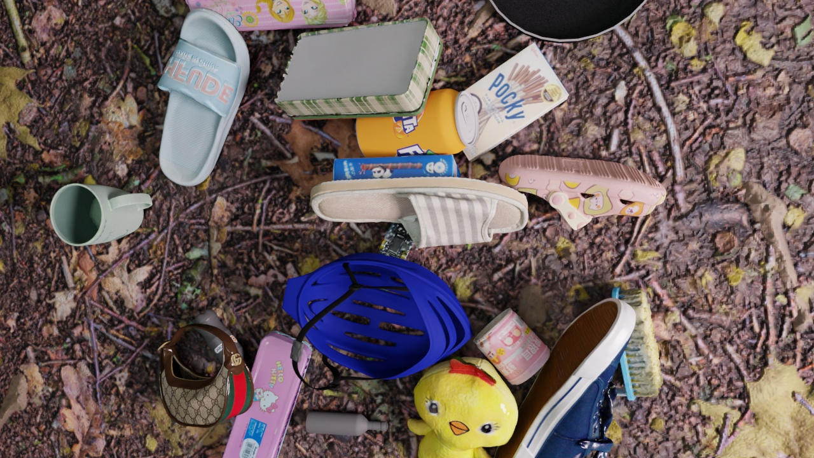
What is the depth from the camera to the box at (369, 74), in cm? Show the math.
Opposite edges: (285, 72), (437, 65)
Real span parallel to the image plane ≈ 18.9 cm
Span in the image = √((437 − 285)² + (72 − 65)²) = 152 px
Focal length ≈ 580 px
Distance from the camera = focal length × real span ÷ span in the image = 580 × 18.9 ÷ 152 = 72.1 cm
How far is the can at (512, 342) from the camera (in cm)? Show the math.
Opposite edges: (489, 322), (536, 373)
Real span parallel to the image plane ≈ 8.8 cm
Span in the image = √((536 − 489)² + (373 − 322)²) = 69 px
Distance from the camera = focal length × real span ÷ span in the image = 580 × 8.8 ÷ 69 = 74.0 cm
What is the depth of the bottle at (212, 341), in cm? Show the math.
Opposite edges: (209, 310), (243, 358)
Real span parallel to the image plane ≈ 8.5 cm
Span in the image = √((243 − 209)² + (358 − 310)²) = 59 px
Distance from the camera = focal length × real span ÷ span in the image = 580 × 8.5 ÷ 59 = 83.6 cm
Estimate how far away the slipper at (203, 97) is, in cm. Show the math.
Opposite edges: (229, 21), (165, 175)
Real span parallel to the image plane ≈ 22.9 cm
Span in the image = √((229 − 165)² + (175 − 21)²) = 167 px
Distance from the camera = focal length × real span ÷ span in the image = 580 × 22.9 ÷ 167 = 79.5 cm
